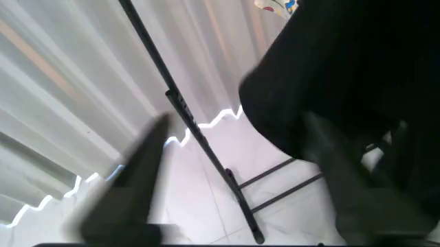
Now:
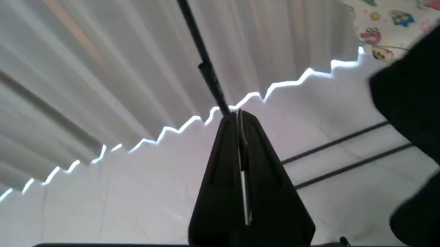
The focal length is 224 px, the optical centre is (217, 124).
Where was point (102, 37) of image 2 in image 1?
[69, 68]
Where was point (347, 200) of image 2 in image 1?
[323, 206]
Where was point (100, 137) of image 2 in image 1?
[73, 168]
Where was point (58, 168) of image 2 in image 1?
[27, 206]
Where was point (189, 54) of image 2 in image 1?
[160, 78]
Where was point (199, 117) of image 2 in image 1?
[174, 138]
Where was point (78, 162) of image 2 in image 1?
[50, 197]
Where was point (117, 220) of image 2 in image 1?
out of view
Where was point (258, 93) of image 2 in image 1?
[230, 110]
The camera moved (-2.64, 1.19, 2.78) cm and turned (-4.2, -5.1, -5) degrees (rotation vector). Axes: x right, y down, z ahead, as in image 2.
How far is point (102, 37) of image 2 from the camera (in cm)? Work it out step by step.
Same point in image 1: (69, 68)
Lens distortion: small
Corrected for the turn = (69, 68) rotated by (4.2, 5.1, 5) degrees = (99, 42)
Parallax in y = 42 - 37 = 5 px, too small to triangulate
Depth ~ 99.7 cm
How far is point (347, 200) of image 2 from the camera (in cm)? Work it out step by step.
Same point in image 1: (323, 206)
Lens distortion: small
Corrected for the turn = (323, 206) rotated by (4.2, 5.1, 5) degrees = (338, 201)
Parallax in x = 338 - 347 = -9 px, too small to triangulate
Depth ~ 92.8 cm
